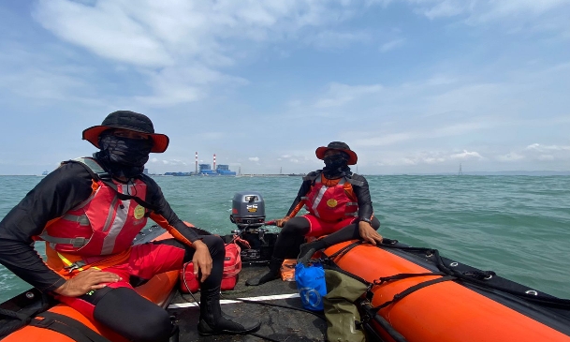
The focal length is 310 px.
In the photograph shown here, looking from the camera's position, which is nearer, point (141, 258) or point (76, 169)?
point (76, 169)

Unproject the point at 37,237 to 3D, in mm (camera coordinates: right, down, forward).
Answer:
(-1411, 382, 1725)

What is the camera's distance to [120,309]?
162cm

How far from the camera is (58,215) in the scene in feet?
5.60

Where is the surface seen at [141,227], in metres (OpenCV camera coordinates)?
(-1.05, 0.42, 2.25)

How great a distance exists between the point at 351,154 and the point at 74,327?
11.2 ft

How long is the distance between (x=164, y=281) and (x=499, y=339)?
249cm

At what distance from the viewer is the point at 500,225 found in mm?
10240

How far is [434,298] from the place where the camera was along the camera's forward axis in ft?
6.49

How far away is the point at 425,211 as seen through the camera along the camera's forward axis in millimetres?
13139

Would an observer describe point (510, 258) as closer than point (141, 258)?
No

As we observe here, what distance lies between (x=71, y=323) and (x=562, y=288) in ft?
22.6

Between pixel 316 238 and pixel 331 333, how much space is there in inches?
78.0

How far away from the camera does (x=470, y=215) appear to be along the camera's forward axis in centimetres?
1189

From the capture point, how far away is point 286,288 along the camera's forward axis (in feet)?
11.5

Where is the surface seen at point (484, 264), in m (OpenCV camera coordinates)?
(3.99, 1.89, 6.42)

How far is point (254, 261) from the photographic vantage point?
445 cm

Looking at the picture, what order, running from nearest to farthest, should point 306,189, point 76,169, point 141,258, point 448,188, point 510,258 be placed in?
1. point 76,169
2. point 141,258
3. point 306,189
4. point 510,258
5. point 448,188

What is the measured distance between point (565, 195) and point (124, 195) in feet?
78.5

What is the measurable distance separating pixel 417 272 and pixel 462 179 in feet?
185

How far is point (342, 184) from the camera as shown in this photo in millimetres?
4093

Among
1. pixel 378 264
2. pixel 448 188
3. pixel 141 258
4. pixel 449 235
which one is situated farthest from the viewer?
pixel 448 188

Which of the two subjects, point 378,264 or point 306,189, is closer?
point 378,264
